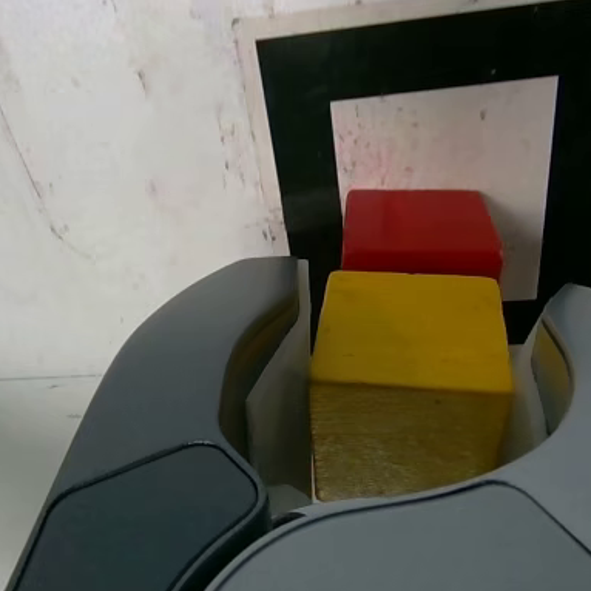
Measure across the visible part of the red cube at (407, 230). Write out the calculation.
Real size ≈ 4.0 cm
Opposite edges: (344, 225), (501, 238)
Apparent size = sqrt((501 - 344)^2 + (238 - 225)^2) = 158 px
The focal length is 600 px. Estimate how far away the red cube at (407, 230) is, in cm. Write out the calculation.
Depth = focal length * real size / apparent size = 600 * 4.0 / 158 = 15.2 cm
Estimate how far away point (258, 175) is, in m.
0.18
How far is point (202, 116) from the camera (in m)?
0.17
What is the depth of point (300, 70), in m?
0.16
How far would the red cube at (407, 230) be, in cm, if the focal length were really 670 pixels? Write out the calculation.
Depth = focal length * real size / apparent size = 670 * 4.0 / 158 = 17.0 cm
